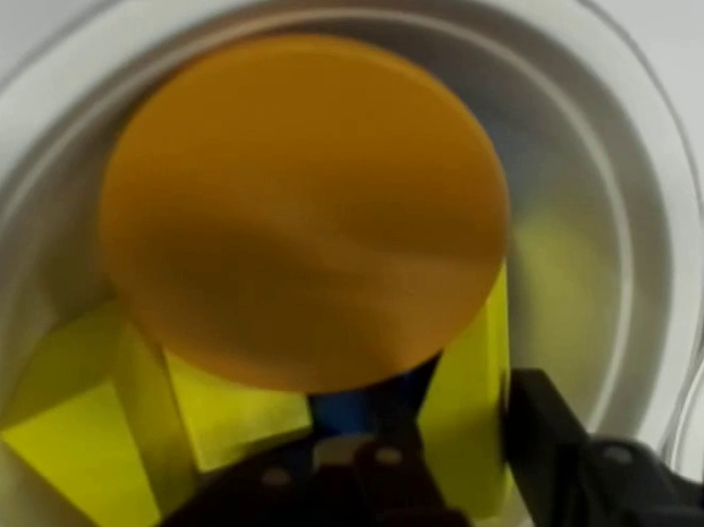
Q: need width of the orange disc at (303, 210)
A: 7.1 centimetres, roughly.
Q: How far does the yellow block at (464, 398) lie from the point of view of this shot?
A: Somewhere near 16.1 centimetres.
